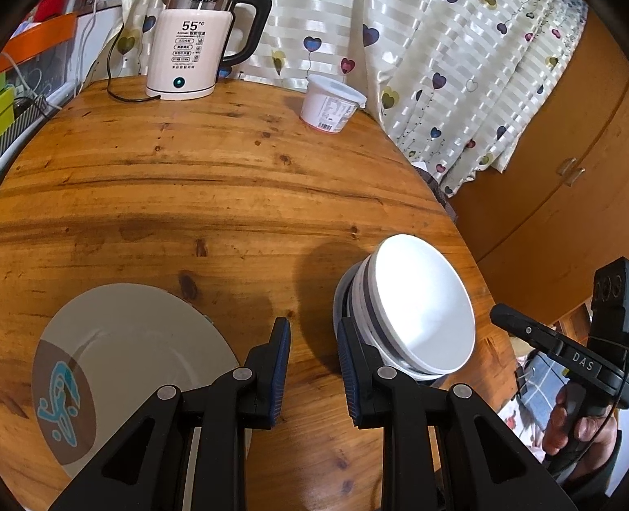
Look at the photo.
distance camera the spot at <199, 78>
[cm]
That's 32.9 centimetres.
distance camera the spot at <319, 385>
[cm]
That's 17.7 centimetres.
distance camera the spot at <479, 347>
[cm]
That's 27.1 centimetres.
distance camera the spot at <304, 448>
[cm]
That's 14.2 centimetres.
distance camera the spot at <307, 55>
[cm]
That's 50.2 centimetres.
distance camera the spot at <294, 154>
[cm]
That's 34.6 centimetres.
